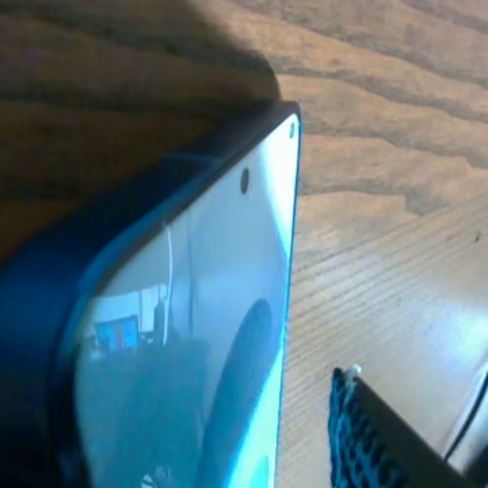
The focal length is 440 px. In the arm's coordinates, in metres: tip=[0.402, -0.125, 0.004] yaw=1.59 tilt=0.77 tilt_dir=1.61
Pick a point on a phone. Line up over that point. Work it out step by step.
Phone: at (128, 338)
Going straight down, the gripper lands at: (248, 400)
Error right in the picture ≈ -0.027 m
Error up in the picture ≈ 0.035 m
Picture right, in the arm's axes = (cos(yaw), sin(yaw)) = (cos(1.59), sin(1.59)) = (-0.019, 1.000)
Picture up, in the arm's axes = (-sin(yaw), cos(yaw)) = (-1.000, -0.019)
Move = error right · picture right + error up · picture up = -0.027 · (-0.019, 1.000) + 0.035 · (-1.000, -0.019) = (-0.034, -0.028) m
New position = tip + move = (0.402, -0.125) + (-0.034, -0.028) = (0.368, -0.153) m
Length of the move = √((-0.034)² + (-0.028)²) = 0.044 m
Lined up to begin with (within 0.02 m)? 0.044 ≥ 0.02, so no
